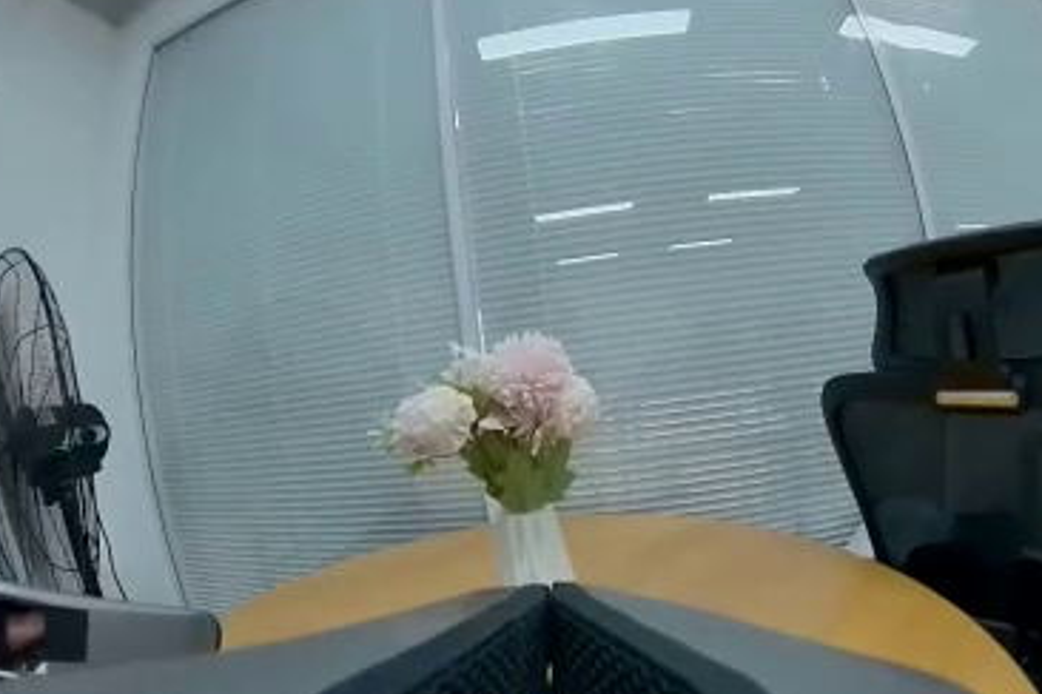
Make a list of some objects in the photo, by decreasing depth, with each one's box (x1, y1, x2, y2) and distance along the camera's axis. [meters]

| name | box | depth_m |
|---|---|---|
| white flower vase | [493, 506, 572, 586] | 0.319 |
| pink flower bouquet | [379, 333, 598, 515] | 0.282 |

